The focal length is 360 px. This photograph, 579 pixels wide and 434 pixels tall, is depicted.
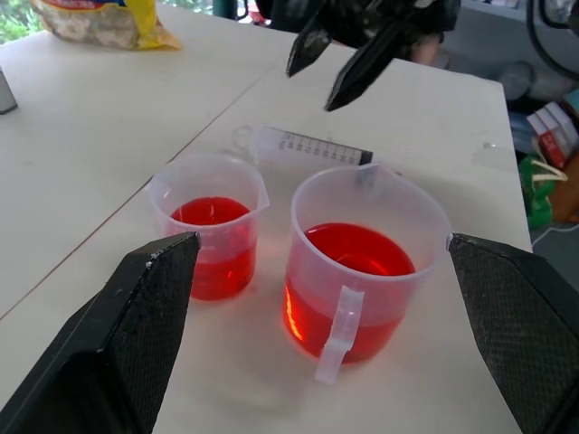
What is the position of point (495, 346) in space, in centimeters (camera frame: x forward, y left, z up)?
(7.7, -4.5, -2.8)

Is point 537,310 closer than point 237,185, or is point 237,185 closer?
point 537,310

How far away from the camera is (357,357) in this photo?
0.781 ft

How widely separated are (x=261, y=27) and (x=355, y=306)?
0.688m

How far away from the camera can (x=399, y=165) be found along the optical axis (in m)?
0.417

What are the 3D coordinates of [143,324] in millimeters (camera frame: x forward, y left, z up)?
(66, 27, -19)

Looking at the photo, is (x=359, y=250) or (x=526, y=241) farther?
(x=526, y=241)

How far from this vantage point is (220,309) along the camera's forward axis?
0.872ft

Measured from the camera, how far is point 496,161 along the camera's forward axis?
0.450 m

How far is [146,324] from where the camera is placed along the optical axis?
2.65 inches

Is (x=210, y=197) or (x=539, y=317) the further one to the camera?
(x=210, y=197)

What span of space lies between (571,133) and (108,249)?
60.42 inches

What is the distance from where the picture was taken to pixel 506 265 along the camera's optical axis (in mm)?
75

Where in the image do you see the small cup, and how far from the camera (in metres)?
(209, 233), 0.216 metres

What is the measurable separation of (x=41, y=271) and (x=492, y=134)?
1.807 ft

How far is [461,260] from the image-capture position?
0.094 meters

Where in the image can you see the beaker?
(367, 262)

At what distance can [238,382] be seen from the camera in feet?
0.752

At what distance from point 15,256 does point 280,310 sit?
21.2 centimetres
